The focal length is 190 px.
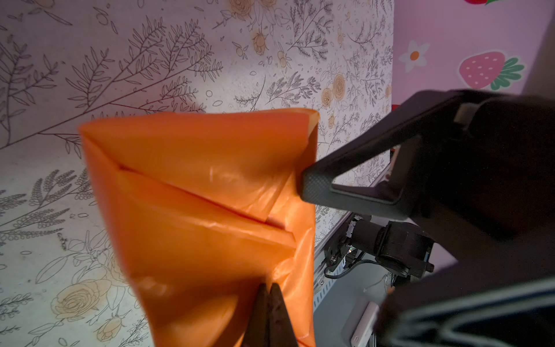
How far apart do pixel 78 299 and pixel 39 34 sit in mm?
167

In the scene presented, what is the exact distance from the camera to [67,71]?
12.3 cm

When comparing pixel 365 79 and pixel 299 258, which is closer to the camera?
pixel 299 258

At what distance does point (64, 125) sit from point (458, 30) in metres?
0.639

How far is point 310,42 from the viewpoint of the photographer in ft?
0.862

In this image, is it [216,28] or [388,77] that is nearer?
[216,28]

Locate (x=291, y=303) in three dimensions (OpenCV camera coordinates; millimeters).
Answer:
(11, 59, 99)

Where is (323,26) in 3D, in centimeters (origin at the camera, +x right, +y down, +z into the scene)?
(7.5, -20.4, 27.5)

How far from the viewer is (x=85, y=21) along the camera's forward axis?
0.125 m

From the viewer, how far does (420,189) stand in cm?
9.8

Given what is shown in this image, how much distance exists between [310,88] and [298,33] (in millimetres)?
64

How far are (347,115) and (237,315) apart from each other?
353mm

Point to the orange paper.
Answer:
(195,210)

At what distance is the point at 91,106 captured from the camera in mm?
133

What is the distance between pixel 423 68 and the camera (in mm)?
462

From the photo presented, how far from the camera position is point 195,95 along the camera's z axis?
176 mm

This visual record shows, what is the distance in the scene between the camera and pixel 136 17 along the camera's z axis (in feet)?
0.463

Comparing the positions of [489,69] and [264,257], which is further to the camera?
[489,69]
